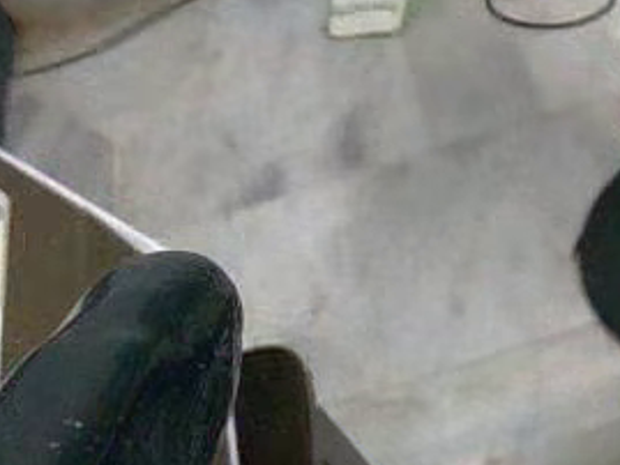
**Can you tell how far the spot at pixel (162,17) is from the camera in centimeters? Just the number.**
141.5

**Need to know the nearer one: the spot at pixel (457,206) or the spot at pixel (174,422).**
spot at pixel (174,422)

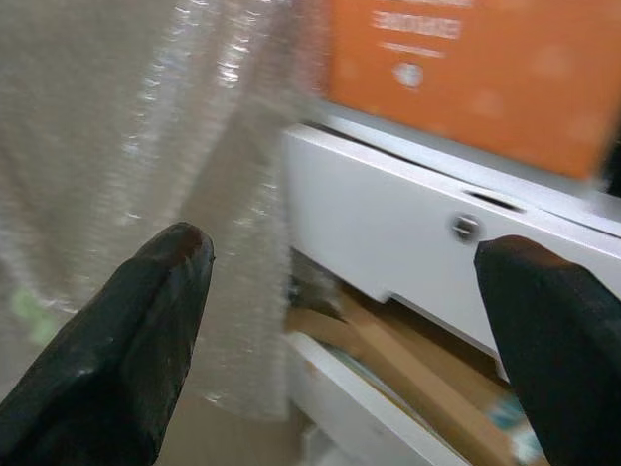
**Can you tell how far the spot at pixel (381,253) is from the camera in centimeters? Just the number.**
35.9

**Need to know the nearer one: the spot at pixel (572,284) or the spot at pixel (482,148).**
spot at pixel (572,284)

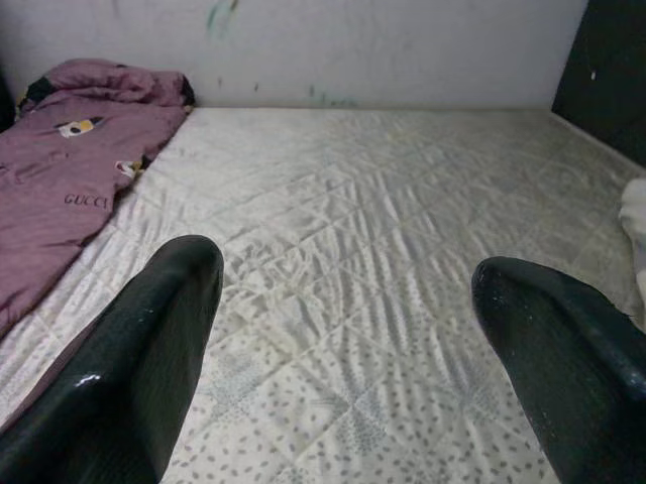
**Can you tell how far the spot at pixel (190,121) is from the camera in centimeters? Just the number.**
125.8

**Need to know the nearer one: the spot at pixel (585,328) or the spot at pixel (162,200).**
spot at pixel (585,328)

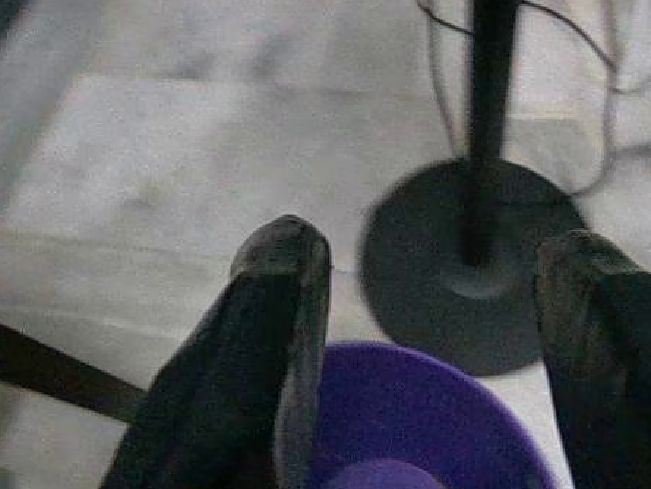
**Can you tell how far the spot at pixel (284,295) is from the camera in centimeters? Just the number.**
7.2

**Need to know the nearer one: the spot at pixel (395,470) or the spot at pixel (318,59).**
spot at pixel (395,470)

